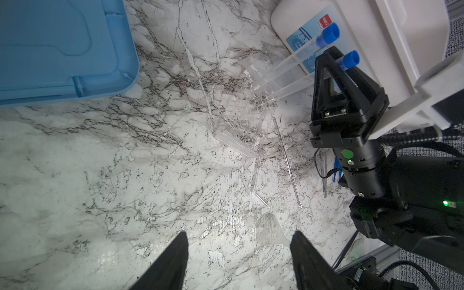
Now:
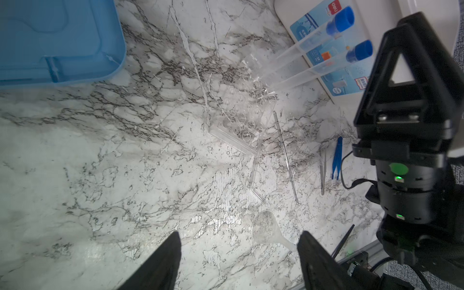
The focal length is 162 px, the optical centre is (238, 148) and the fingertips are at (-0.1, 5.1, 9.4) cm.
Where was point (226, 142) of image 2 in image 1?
[229, 146]
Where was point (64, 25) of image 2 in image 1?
[87, 48]
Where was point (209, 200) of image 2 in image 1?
[214, 201]
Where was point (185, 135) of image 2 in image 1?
[191, 141]
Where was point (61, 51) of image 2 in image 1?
[85, 71]
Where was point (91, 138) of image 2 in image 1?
[108, 144]
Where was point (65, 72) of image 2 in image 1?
[88, 88]
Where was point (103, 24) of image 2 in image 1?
[120, 46]
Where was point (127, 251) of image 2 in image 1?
[138, 249]
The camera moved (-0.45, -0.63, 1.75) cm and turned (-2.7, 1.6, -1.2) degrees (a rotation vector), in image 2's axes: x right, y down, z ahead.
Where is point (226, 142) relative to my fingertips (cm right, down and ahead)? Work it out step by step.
Same point in image 1: (229, 146)
Lens distortion: small
Without the rotation = (229, 146) rotated by (2.7, -1.6, 1.2) degrees = (225, 138)
Shift in y = 138 − 142 = -4 px, too small to triangulate
Depth by eye ≈ 26.9 cm
Right of the camera = (x − centre x) × depth ÷ focal length = (226 − 238) × 26.9 ÷ 162 = -2.0 cm
Down from the camera = (y − centre y) × depth ÷ focal length = (142 − 148) × 26.9 ÷ 162 = -1.0 cm
From the fingertips = (right, down, depth) − fingertips = (-2.0, -1.0, 26.9) − (-0.1, 5.1, 9.4) = (-1.9, -6.1, 17.5) cm
Between the fingers? no
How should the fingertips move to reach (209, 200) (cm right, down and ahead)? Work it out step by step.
Same point in image 1: (214, 201)
Lens distortion: small
Without the rotation = (214, 201) rotated by (2.7, -1.6, 1.2) degrees = (209, 192)
Shift in y = 192 − 200 = -8 px, too small to triangulate
Depth by eye ≈ 25.8 cm
Right of the camera ≈ -4.6 cm
Down from the camera ≈ 7.7 cm
From the fingertips = (right, down, depth) − fingertips = (-4.6, 7.7, 25.8) − (-0.1, 5.1, 9.4) = (-4.5, 2.6, 16.4) cm
Between the fingers? no
